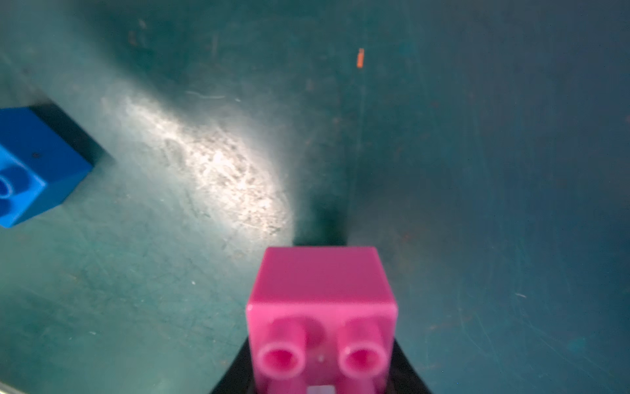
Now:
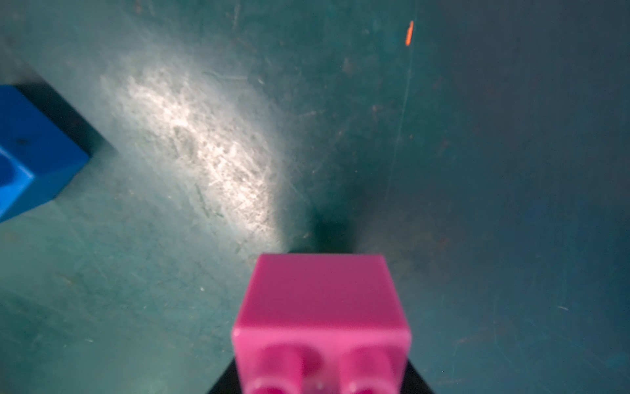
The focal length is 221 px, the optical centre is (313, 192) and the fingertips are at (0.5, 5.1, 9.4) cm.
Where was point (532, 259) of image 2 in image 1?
[488, 250]
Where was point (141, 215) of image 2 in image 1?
[137, 216]
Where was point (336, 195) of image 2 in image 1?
[307, 196]
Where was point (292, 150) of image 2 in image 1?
[268, 157]
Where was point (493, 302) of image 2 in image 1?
[457, 291]
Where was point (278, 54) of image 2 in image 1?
[251, 77]
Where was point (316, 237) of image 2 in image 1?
[292, 234]
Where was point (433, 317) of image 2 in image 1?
[404, 305]
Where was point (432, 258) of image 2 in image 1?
[397, 251]
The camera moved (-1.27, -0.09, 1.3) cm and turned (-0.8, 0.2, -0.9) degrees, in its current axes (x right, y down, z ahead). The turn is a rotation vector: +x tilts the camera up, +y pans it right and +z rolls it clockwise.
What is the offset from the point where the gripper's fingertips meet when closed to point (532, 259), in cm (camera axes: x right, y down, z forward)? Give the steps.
Match in image 1: (488, 250)
Lens distortion: small
Without the rotation = (488, 250) rotated by (0.8, -0.2, 0.9) degrees = (485, 249)
Parallax in x = 485 - 532 = -47 px
Pixels from centre = 485 - 313 = 172 px
Depth = (focal length · move right - pixels from centre · move ahead) / parallax = (221 · (-1.27) - 172 · 1.3) / (-47) = (-280.67 - 223.6) / (-47) = -504.27 / (-47) = 10.7 cm
Right of the camera ≈ 10.7 cm
Down from the camera ≈ 3.0 cm
Offset = (right, down, depth) - fingertips = (10.7, 3.0, 10.7) - (0.5, 5.1, 9.4) = (10.2, -2.1, 1.3) cm
If I closed now, would that point be between the fingertips? no
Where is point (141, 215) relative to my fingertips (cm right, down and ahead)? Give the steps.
Match in image 1: (137, 216)
Lens distortion: small
Without the rotation = (137, 216) rotated by (0.8, -0.2, 0.9) degrees = (136, 210)
Parallax in x = 136 - 141 = -5 px, too small to triangulate
Estimated depth ≈ 9.8 cm
Right of the camera = (x - centre x) · depth / focal length = (141 - 313) · 9.8 / 221 = -7.6 cm
Down from the camera = (y - centre y) · depth / focal length = (215 - 192) · 9.8 / 221 = 1.0 cm
Offset = (right, down, depth) - fingertips = (-7.6, 1.0, 9.8) - (0.5, 5.1, 9.4) = (-8.1, -4.1, 0.4) cm
If I closed now, would that point be between the fingertips? no
